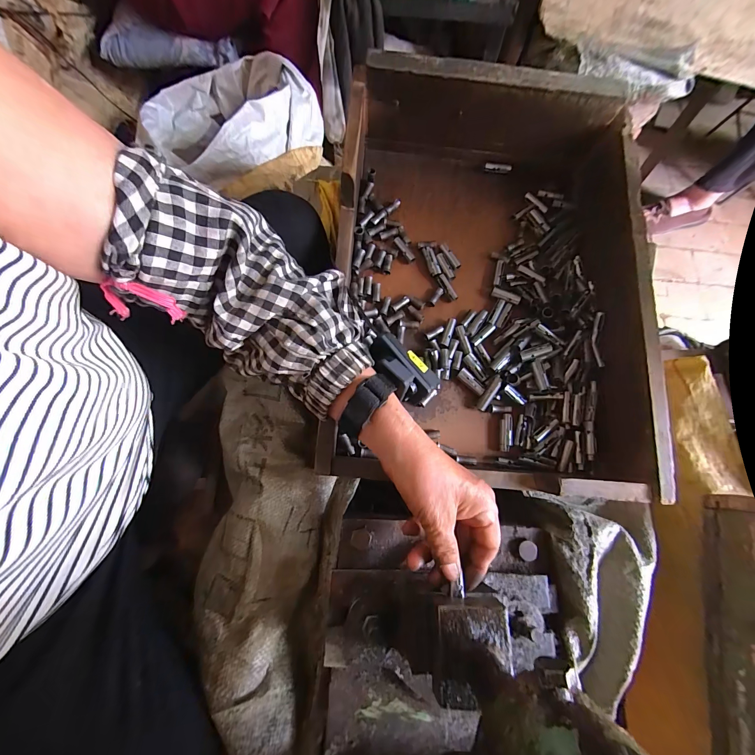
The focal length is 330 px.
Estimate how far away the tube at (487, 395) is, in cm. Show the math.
Opposite edges: (501, 377), (478, 410)
True size ~ 4.7 cm
Size in pixels = sqrt((501 - 478)**2 + (410 - 377)**2) = 40 px
Distance = focal length * true size / size in pixels = 330 * 4.7 / 40 = 38.8 cm
